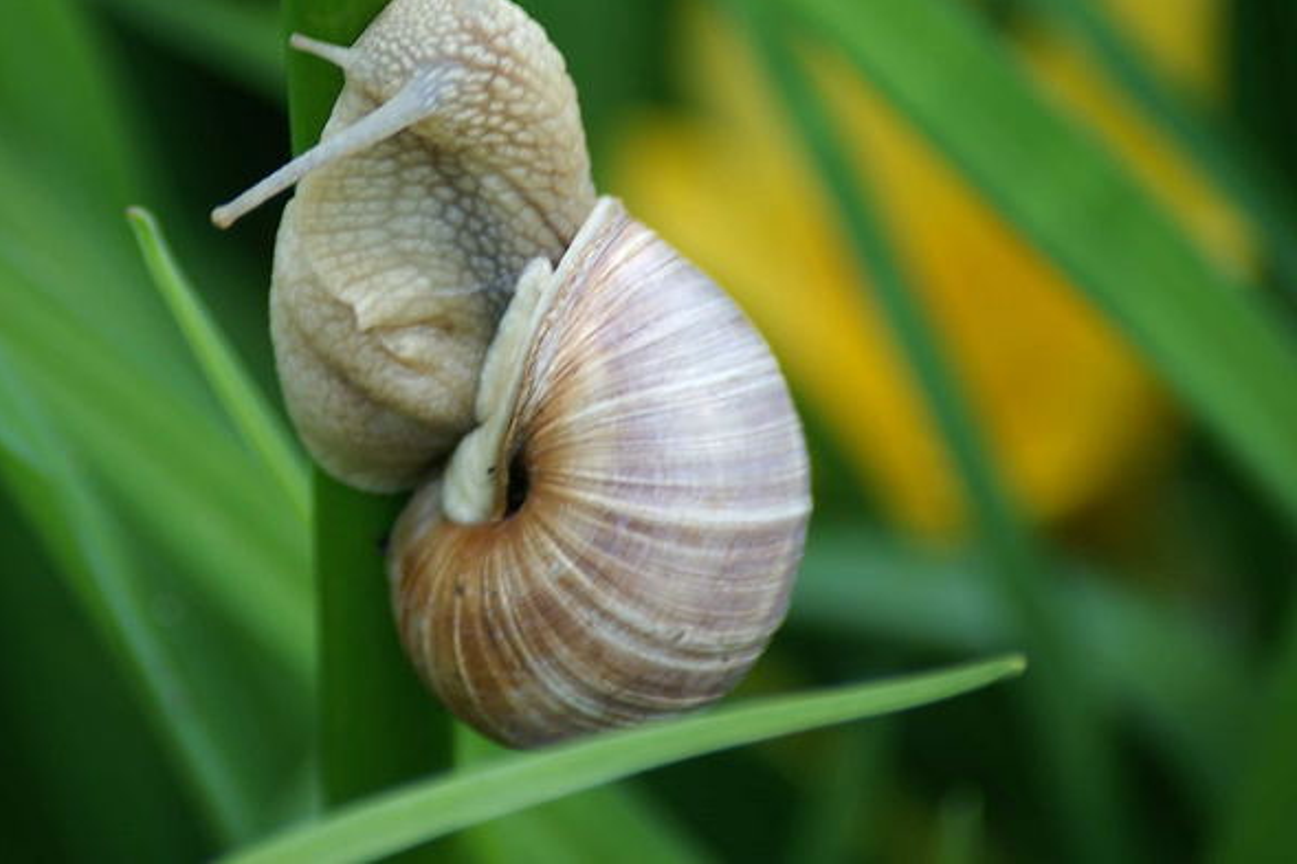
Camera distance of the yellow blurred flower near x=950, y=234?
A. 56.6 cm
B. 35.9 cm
B.
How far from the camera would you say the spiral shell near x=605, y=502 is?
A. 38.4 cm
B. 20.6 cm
B.
